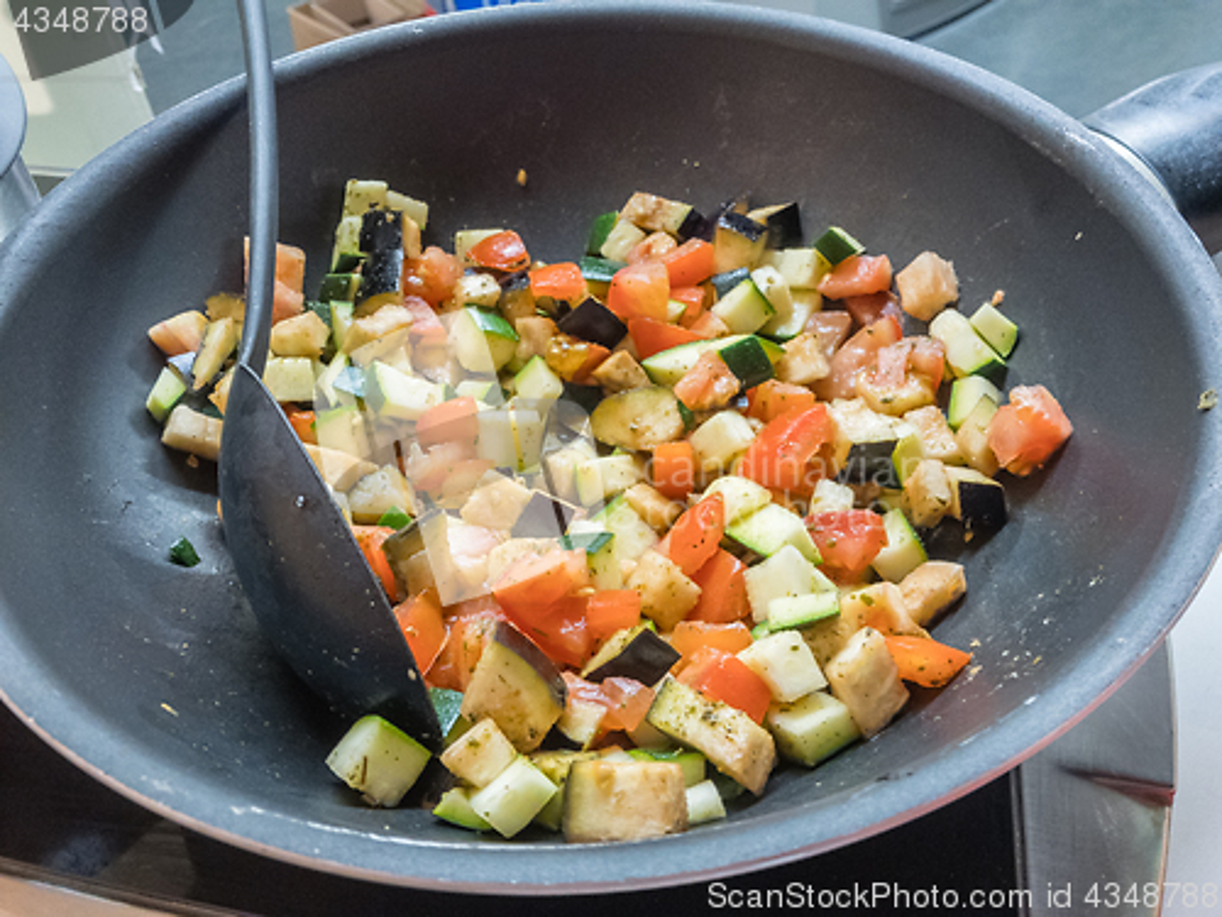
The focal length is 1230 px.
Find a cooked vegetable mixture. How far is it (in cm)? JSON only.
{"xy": [631, 490], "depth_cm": 35.0}
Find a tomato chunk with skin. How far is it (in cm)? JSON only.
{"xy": [788, 448], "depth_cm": 34.7}
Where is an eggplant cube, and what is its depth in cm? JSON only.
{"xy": [480, 754], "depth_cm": 27.9}
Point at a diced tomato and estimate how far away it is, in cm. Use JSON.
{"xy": [541, 583], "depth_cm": 31.1}
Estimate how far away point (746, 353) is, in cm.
35.9
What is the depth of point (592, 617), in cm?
31.8
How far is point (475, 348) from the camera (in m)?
0.379
